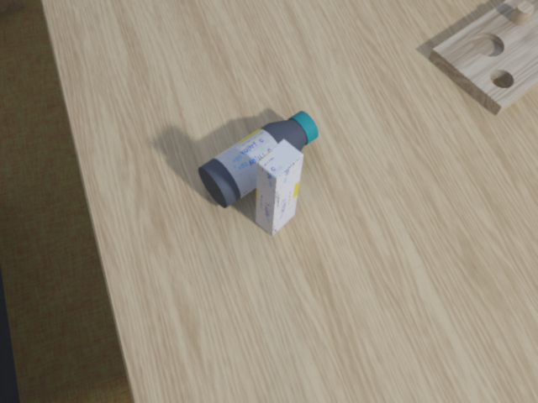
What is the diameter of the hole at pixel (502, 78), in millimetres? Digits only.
24
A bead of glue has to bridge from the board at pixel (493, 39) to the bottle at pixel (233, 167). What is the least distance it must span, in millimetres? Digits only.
169
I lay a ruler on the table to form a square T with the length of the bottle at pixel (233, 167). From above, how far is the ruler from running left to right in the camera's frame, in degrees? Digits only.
48
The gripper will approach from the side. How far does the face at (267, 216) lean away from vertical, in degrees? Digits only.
0
